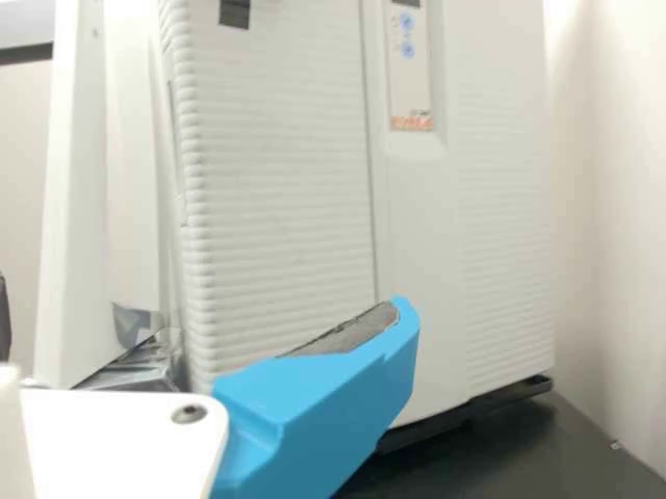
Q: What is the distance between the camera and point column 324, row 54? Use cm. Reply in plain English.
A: In camera coordinates, point column 324, row 54 has a depth of 26.5 cm.
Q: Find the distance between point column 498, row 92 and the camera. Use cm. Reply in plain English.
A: Relative to the camera, point column 498, row 92 sits at a depth of 32.9 cm.
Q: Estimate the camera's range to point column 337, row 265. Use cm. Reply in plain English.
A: The distance from the camera to point column 337, row 265 comes out to 27.3 cm.
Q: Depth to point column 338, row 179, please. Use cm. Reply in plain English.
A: The distance from the camera to point column 338, row 179 comes out to 27.2 cm.
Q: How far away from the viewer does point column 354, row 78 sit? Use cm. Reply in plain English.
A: The estimated depth of point column 354, row 78 from the camera is 27.4 cm.
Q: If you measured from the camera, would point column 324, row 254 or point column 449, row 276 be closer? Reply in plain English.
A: In the comparison between point column 324, row 254 and point column 449, row 276, the closer to the camera is point column 324, row 254.
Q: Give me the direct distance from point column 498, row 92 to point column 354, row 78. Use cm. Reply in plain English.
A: A straight line from point column 498, row 92 to point column 354, row 78 would be 12.0 cm long.
